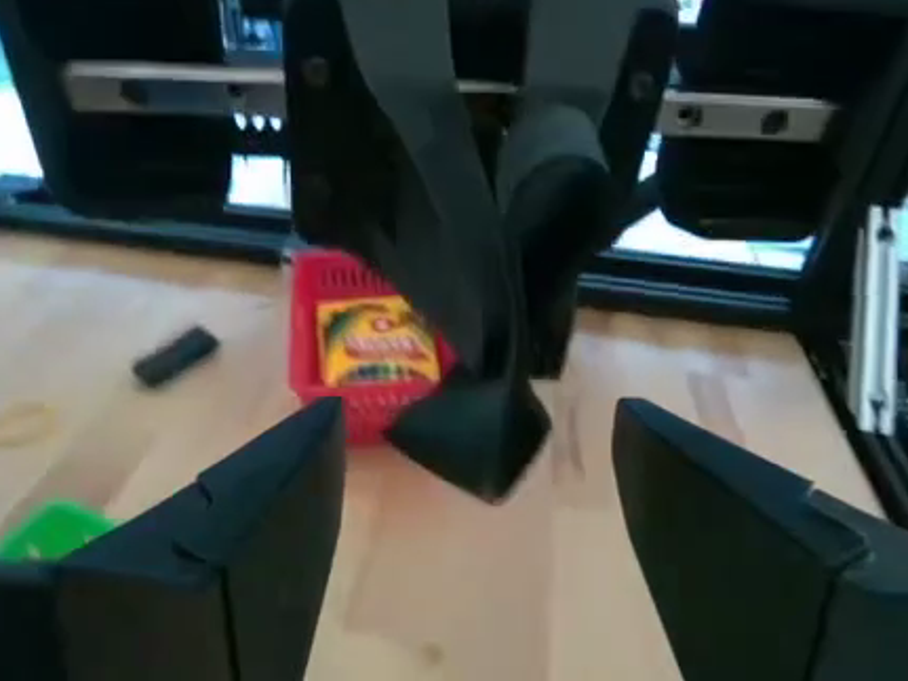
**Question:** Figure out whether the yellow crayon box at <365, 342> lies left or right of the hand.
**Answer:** Left.

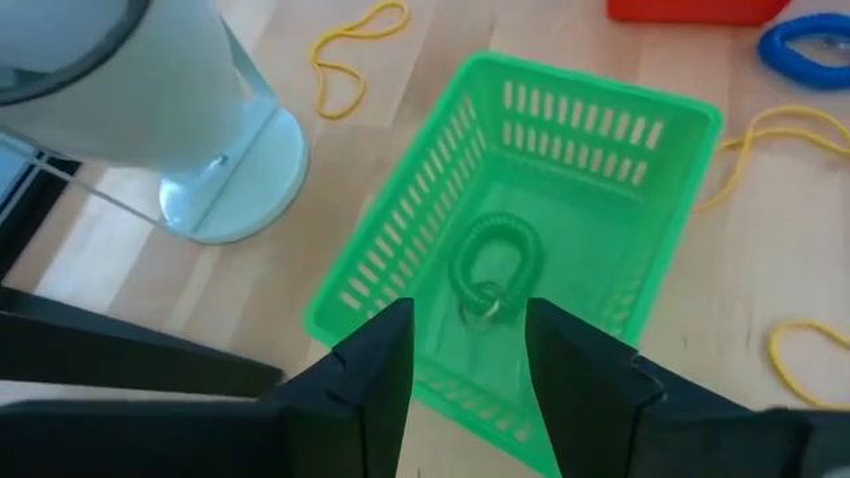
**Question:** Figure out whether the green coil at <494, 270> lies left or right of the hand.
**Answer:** Right.

